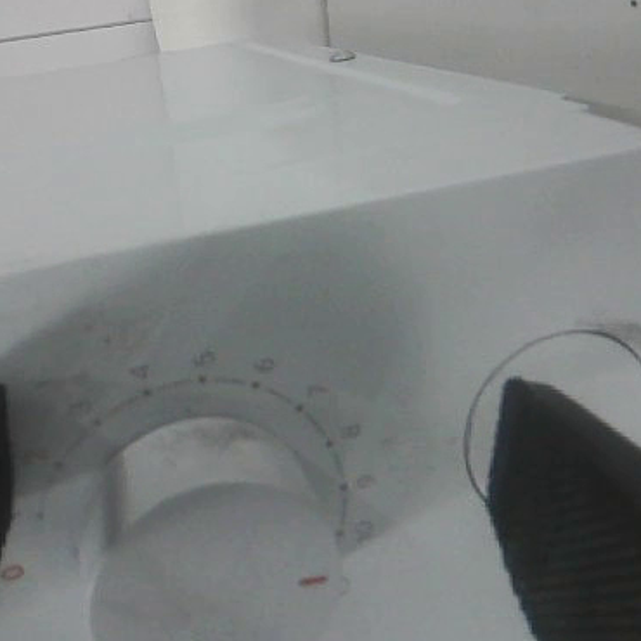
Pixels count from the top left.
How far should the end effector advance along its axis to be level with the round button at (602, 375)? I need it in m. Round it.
Roughly 0.02 meters ahead of the tips.
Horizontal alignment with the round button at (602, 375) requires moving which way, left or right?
Easy: right.
